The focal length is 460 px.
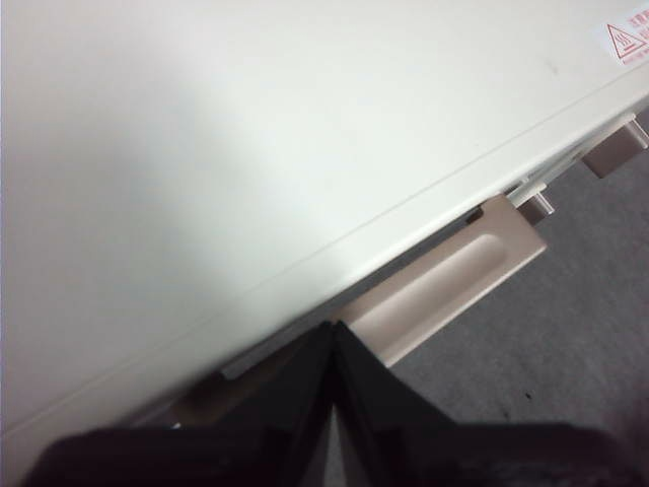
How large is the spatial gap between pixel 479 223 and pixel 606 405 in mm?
286

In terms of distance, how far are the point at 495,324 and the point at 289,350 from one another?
0.272 meters

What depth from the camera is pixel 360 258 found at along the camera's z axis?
0.138 meters

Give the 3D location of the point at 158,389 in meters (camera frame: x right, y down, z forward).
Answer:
(-0.043, 0.036, 0.115)

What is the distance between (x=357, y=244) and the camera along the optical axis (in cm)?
14.0

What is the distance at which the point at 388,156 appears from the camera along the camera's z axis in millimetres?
153

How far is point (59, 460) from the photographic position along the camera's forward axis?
0.176 ft

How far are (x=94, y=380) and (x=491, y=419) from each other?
30.1cm

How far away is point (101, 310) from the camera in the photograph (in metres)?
0.118

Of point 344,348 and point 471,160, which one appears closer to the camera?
point 344,348

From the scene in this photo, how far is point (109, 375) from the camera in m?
0.113

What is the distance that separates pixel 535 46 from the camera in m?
0.186

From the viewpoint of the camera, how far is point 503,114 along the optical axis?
0.558 ft

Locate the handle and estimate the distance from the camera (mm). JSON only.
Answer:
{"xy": [445, 283], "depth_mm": 154}

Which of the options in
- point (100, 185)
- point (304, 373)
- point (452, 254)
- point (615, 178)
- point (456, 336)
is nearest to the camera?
point (304, 373)

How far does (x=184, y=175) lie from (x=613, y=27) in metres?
0.195

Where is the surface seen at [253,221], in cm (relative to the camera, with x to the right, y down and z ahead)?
(-2.3, -0.7, 13.5)

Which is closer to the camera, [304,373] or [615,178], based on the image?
[304,373]
